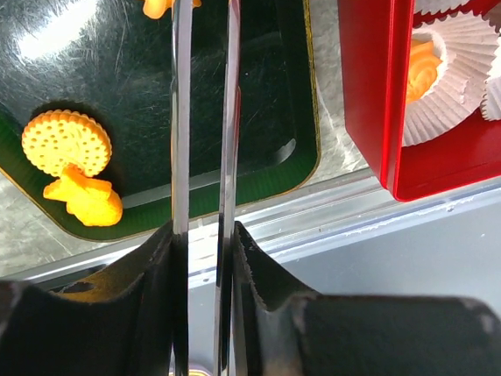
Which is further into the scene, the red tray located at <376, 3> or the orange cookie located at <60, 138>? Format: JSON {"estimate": "orange cookie"}
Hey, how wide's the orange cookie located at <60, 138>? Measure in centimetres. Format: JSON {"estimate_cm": 4.8}
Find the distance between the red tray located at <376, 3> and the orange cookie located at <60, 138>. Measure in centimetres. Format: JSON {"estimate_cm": 17.0}
